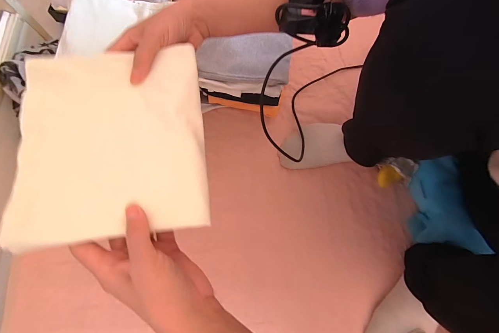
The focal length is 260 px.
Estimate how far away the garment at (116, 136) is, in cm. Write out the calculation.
Edge pixels: (0, 225), (209, 224)
Physical size ≈ 21.5 cm
Size in the image = sqrt((209 - 0)^2 + (225 - 224)^2) = 209 px
Depth = focal length * physical size / size in the image = 260 * 21.5 / 209 = 26.7 cm
